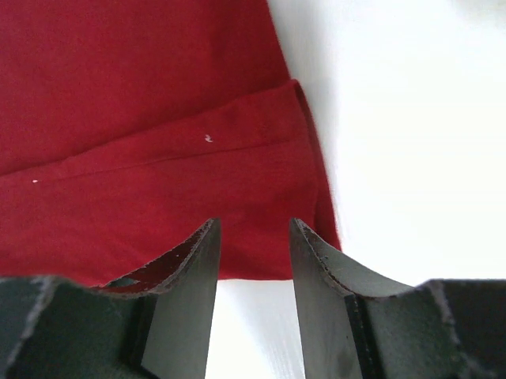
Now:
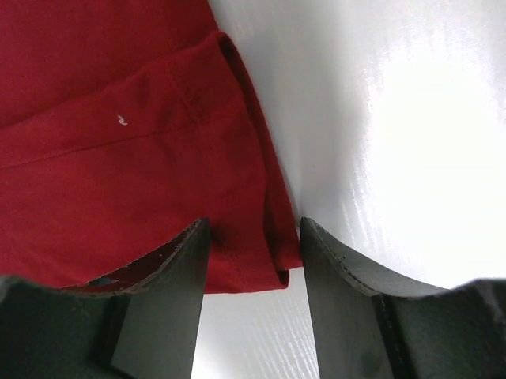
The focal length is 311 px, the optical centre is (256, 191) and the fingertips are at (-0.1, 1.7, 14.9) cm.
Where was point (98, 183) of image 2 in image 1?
[181, 186]
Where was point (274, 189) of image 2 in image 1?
[322, 198]
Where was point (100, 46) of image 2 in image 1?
[198, 84]
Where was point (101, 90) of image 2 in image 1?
[196, 115]
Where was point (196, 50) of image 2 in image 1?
[276, 91]
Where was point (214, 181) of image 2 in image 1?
[275, 190]
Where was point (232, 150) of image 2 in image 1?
[293, 166]
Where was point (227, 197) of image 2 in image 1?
[284, 201]
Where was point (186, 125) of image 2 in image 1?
[258, 145]
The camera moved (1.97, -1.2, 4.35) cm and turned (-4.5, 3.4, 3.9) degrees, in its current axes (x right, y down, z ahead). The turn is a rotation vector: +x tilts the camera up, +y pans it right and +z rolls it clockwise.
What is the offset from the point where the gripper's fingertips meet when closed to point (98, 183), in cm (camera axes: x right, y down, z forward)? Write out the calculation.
Match in image 1: (181, 186)
Lens distortion: small
Corrected for the turn = (181, 186) rotated by (4.5, -3.4, -3.9) degrees = (160, 167)
Shift in x = 160 − 98 = 62 px
Pixels from centre = 160 − 256 = -96 px
Depth = (focal length × move right − pixels from centre × move ahead) ÷ shift = (311 × 1.97 − (-96) × 4.35) ÷ 62 = (612.67 − (-417.6)) ÷ 62 = 1030.27 ÷ 62 = 16.6 cm
Right of the camera = (x − centre x) × depth ÷ focal length = (98 − 256) × 16.6 ÷ 311 = -8.4 cm
Down from the camera = (y − centre y) × depth ÷ focal length = (183 − 191) × 16.6 ÷ 311 = -0.4 cm
Offset = (right, down, depth) − fingertips = (-8.4, -0.4, 16.6) − (-0.1, 1.7, 14.9) = (-8.3, -2.1, 1.7) cm
Between the fingers? no
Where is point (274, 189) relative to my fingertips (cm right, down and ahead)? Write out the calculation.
Match in image 1: (322, 198)
Lens distortion: small
Corrected for the turn = (322, 198) rotated by (4.5, -3.4, -3.9) degrees = (303, 170)
Shift in x = 303 − 274 = 29 px
Pixels from centre = 303 − 256 = 47 px
Depth = (focal length × move right − pixels from centre × move ahead) ÷ shift = (311 × 1.97 − 47 × 4.35) ÷ 29 = (612.67 − 204.45) ÷ 29 = 408.22 ÷ 29 = 14.1 cm
Right of the camera = (x − centre x) × depth ÷ focal length = (274 − 256) × 14.1 ÷ 311 = 0.8 cm
Down from the camera = (y − centre y) × depth ÷ focal length = (189 − 191) × 14.1 ÷ 311 = -0.1 cm
Offset = (right, down, depth) − fingertips = (0.8, -0.1, 14.1) − (-0.1, 1.7, 14.9) = (0.9, -1.8, -0.8) cm
Between the fingers? maybe
